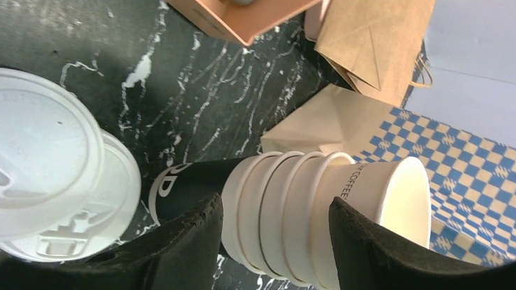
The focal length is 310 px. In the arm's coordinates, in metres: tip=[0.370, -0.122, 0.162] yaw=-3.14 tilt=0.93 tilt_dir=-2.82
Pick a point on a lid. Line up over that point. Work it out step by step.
Lid: at (44, 146)
Going straight down, the gripper lands at: (120, 115)
Error right in the image ~ -0.056 m
Error up in the image ~ 0.015 m (as if seen from straight overhead; perspective puts the point's pixel below the landing spot)
Image right, in the arm's axes = (cos(yaw), sin(yaw)) = (cos(-3.14), sin(-3.14)) = (-1.000, -0.002)
Image up, in the arm's axes = (-sin(yaw), cos(yaw)) = (0.002, -1.000)
Move = error right * image right + error up * image up = -0.056 * (-1.000, -0.002) + 0.015 * (0.002, -1.000) = (0.056, -0.015) m
Target = tip + move = (0.370, -0.122) + (0.056, -0.015) = (0.426, -0.137) m
Distance to move = sqrt(0.056**2 + (-0.015)**2) = 0.058 m
Already lined up (within 0.02 m)? 0.058 >= 0.02, so no
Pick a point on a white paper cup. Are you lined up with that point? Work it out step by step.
White paper cup: at (383, 188)
Going straight down, the gripper lands at: (120, 115)
Error right in the image ~ 0.027 m
Error up in the image ~ 0.011 m (as if seen from straight overhead; perspective puts the point's pixel below the landing spot)
Image right, in the arm's axes = (cos(yaw), sin(yaw)) = (cos(-3.14), sin(-3.14)) = (-1.000, -0.002)
Image up, in the arm's axes = (-sin(yaw), cos(yaw)) = (0.002, -1.000)
Move = error right * image right + error up * image up = 0.027 * (-1.000, -0.002) + 0.011 * (0.002, -1.000) = (-0.027, -0.011) m
Target = tip + move = (0.370, -0.122) + (-0.027, -0.011) = (0.343, -0.133) m
Distance to move = sqrt((-0.027)**2 + (-0.011)**2) = 0.029 m
Lined up (within 0.02 m)? 0.029 >= 0.02, so no
